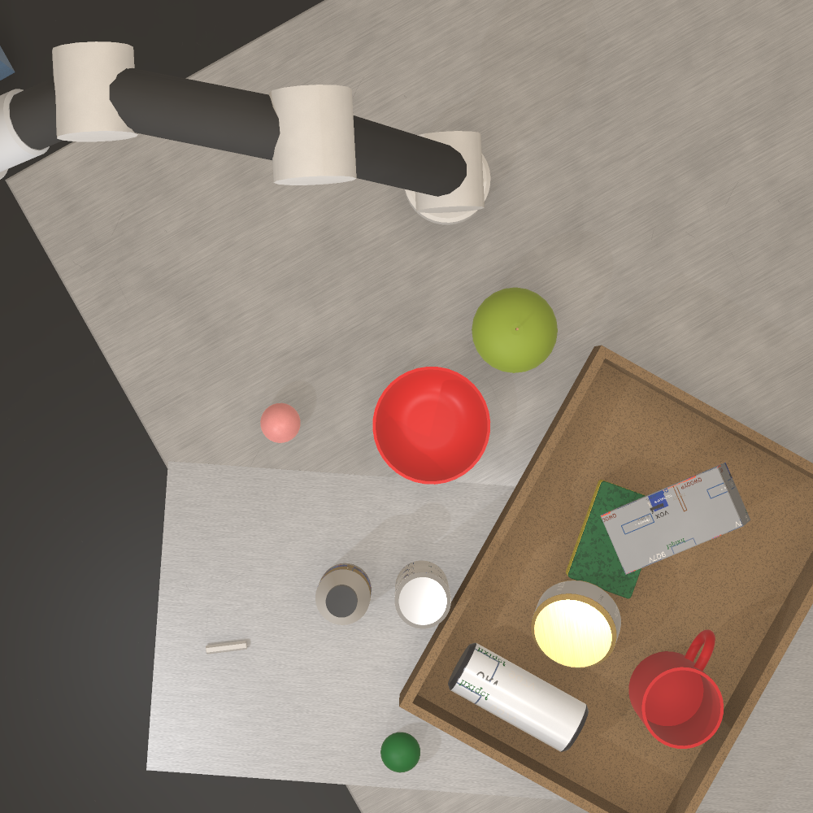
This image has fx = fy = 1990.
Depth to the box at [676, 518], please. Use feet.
The box at [676, 518] sits 6.1 ft from the camera.
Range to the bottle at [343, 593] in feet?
In camera coordinates, the bottle at [343, 593] has a depth of 6.2 ft.
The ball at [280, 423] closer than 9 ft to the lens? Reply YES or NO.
YES
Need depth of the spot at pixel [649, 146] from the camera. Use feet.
Measured from the camera, the spot at pixel [649, 146] is 6.5 ft away.
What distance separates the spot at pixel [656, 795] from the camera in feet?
The camera is separated from the spot at pixel [656, 795] by 6.5 ft.
